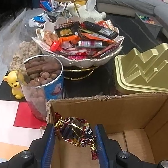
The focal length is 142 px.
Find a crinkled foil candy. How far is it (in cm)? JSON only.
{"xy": [74, 133], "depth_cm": 10.8}
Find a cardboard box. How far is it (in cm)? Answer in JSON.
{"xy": [164, 120], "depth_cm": 25.4}
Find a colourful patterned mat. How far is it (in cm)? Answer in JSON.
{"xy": [0, 133], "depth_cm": 33.2}
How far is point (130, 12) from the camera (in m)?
1.48
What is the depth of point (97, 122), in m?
0.27
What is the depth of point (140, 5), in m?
1.36
